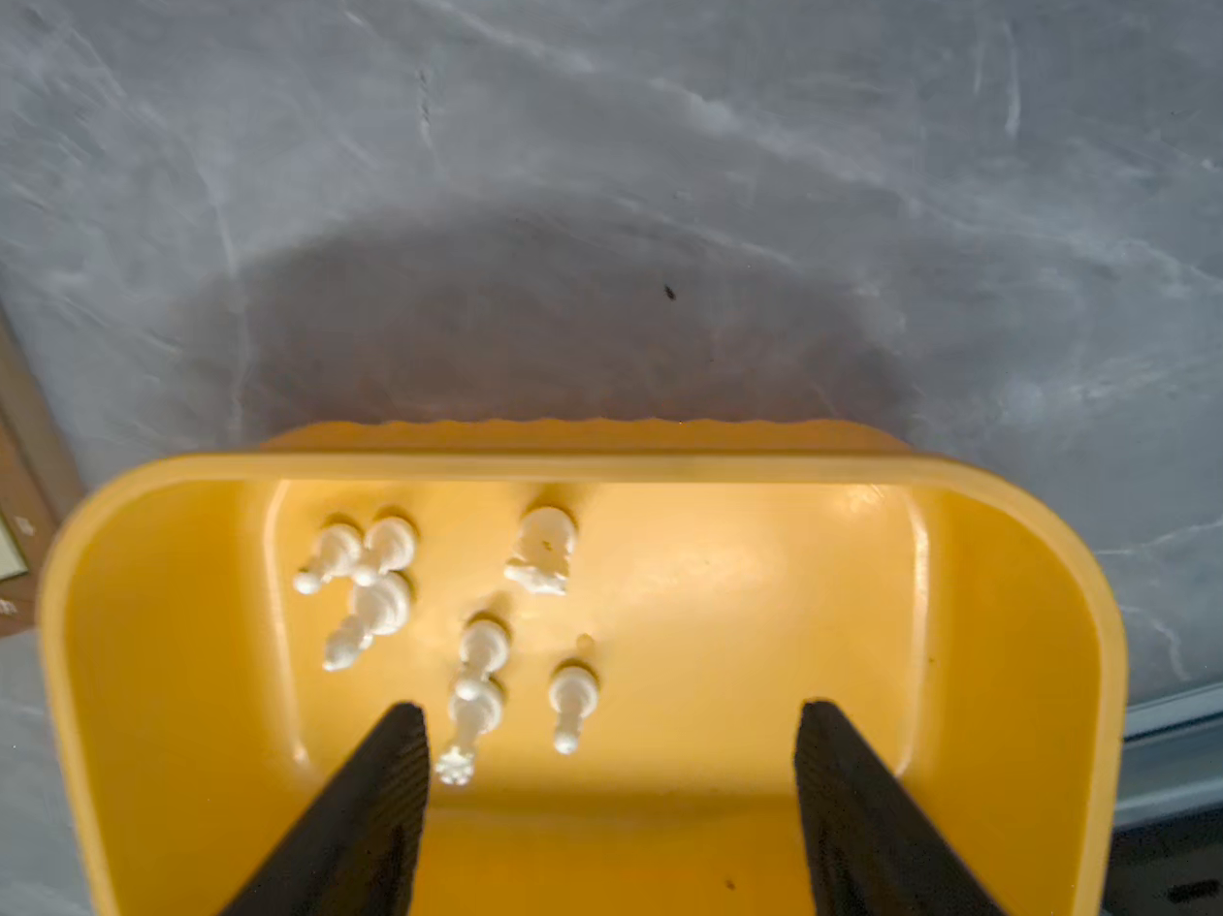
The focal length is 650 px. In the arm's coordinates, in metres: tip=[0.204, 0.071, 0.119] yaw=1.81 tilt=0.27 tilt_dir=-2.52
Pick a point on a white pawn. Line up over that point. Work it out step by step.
White pawn: pixel (570, 689)
Where the gripper would land: (639, 454)
Error right in the picture ≈ -0.020 m
Error up in the picture ≈ -0.070 m
Picture right, in the arm's axes = (cos(yaw), sin(yaw)) = (cos(1.81), sin(1.81)) = (-0.237, 0.972)
Picture up, in the arm's axes = (-sin(yaw), cos(yaw)) = (-0.972, -0.237)
Move = error right × picture right + error up × picture up = -0.020 × (-0.237, 0.972) + (-0.070) × (-0.972, -0.237) = (0.073, -0.003) m
Goal = tip + move = (0.204, 0.071) + (0.073, -0.003) = (0.277, 0.068) m
Distance to move = √(0.073² + (-0.003)²) = 0.073 m
Lined up already (within 0.02 m)? 0.073 ≥ 0.02, so no
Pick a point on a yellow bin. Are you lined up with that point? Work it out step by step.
Yellow bin: pixel (797, 564)
Where the gripper would land: (639, 454)
Error right in the picture ≈ 0.049 m
Error up in the picture ≈ -0.031 m
Picture right, in the arm's axes = (cos(yaw), sin(yaw)) = (cos(1.81), sin(1.81)) = (-0.237, 0.972)
Picture up, in the arm's axes = (-sin(yaw), cos(yaw)) = (-0.972, -0.237)
Move = error right × picture right + error up × picture up = 0.049 × (-0.237, 0.972) + (-0.031) × (-0.972, -0.237) = (0.019, 0.055) m
Goal = tip + move = (0.204, 0.071) + (0.019, 0.055) = (0.223, 0.126) m
Distance to move = √(0.019² + 0.055²) = 0.058 m
Lined up (within 0.02 m)? 0.058 ≥ 0.02, so no
